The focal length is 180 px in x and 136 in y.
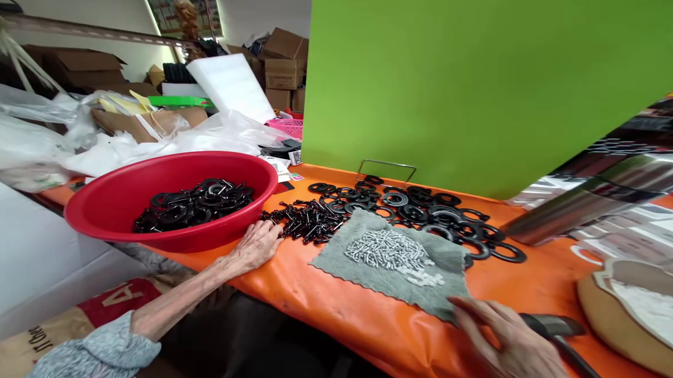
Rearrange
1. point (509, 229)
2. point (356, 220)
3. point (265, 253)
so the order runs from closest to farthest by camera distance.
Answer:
1. point (265, 253)
2. point (356, 220)
3. point (509, 229)

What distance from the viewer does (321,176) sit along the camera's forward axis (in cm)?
60.5

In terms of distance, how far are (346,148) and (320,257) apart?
0.44 m

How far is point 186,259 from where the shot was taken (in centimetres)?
28.4

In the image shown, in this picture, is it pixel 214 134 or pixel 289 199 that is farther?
pixel 214 134

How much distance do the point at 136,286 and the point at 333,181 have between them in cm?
74.6

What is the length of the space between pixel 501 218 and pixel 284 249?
541mm

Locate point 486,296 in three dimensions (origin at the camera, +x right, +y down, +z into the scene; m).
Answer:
(0.225, 0.223, 0.342)

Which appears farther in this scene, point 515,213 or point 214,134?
point 515,213

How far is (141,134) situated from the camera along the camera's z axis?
0.48m

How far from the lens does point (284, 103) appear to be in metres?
1.76

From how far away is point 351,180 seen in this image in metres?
0.60

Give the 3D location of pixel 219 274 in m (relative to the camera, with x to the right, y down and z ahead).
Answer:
(-0.157, 0.156, 0.209)

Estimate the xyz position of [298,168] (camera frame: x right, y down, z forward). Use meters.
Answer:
(-0.134, -0.098, 0.642)

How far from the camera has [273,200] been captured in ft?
1.50

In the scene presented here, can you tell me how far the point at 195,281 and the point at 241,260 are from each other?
0.07 metres

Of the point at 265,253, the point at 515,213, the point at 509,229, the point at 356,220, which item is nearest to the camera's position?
the point at 265,253

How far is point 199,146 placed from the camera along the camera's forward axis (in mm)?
502

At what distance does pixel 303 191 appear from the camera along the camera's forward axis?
512mm

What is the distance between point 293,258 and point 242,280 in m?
0.10

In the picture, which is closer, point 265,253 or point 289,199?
point 265,253

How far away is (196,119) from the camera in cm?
62.4

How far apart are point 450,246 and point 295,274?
0.963 ft
